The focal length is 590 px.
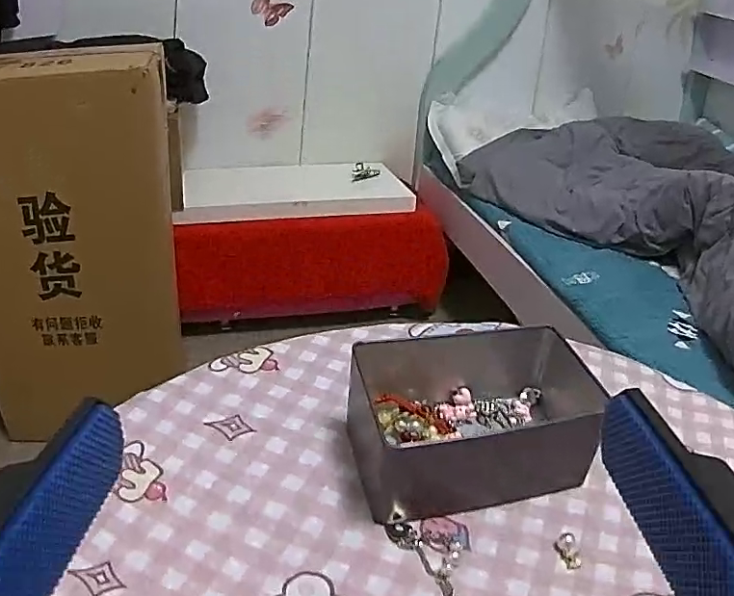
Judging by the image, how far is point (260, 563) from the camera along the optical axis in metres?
0.298

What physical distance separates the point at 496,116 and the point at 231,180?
867mm

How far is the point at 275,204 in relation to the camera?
60.17 inches

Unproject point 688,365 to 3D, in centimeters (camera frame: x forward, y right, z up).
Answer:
(94.5, 56.7, -13.2)

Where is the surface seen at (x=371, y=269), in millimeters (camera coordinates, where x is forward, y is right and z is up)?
(1637, 12, 80)

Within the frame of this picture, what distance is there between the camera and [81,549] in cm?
28.4

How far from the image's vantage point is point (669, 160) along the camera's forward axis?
1.535m

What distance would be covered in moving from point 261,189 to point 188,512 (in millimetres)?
1354

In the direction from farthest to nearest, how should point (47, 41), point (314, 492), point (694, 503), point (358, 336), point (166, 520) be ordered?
1. point (47, 41)
2. point (358, 336)
3. point (314, 492)
4. point (166, 520)
5. point (694, 503)

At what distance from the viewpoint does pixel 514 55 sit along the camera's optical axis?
1.788 metres

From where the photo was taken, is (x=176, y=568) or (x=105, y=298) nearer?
(x=176, y=568)

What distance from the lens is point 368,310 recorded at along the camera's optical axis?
1.784 metres

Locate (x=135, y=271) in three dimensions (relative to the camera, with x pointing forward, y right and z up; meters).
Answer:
(1.091, -0.447, 0.045)

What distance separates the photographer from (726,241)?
41.40 inches

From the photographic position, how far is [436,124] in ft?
5.726

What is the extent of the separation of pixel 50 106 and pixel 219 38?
79.4cm

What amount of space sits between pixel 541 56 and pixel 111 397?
1.653 meters

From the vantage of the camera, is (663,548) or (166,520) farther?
(166,520)

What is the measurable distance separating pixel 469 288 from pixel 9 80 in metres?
1.492

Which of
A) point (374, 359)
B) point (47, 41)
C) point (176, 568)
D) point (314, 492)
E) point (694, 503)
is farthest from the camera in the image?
point (47, 41)

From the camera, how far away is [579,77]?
6.195 feet

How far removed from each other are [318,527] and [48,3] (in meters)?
1.530

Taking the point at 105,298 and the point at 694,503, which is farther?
the point at 105,298
